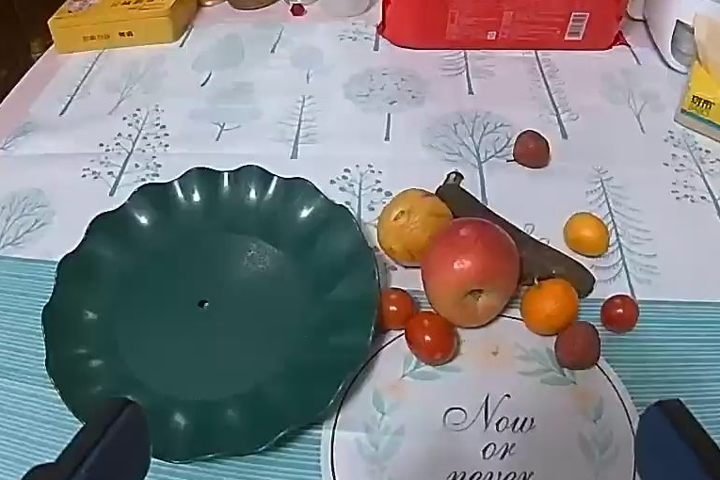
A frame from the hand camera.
1. To move the dark brown round fruit located at <575, 347> toward the frame edge it is already nearest, should the wrist yaw right or left?
left
2. For the shortest reach from an image edge to the green plate located at <219, 300>, should the arm enter from the left or right edge?
left
